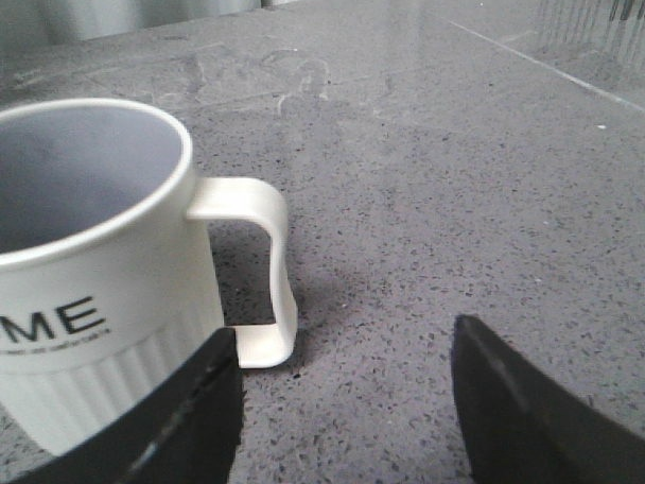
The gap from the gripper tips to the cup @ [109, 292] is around 0.067 meters.
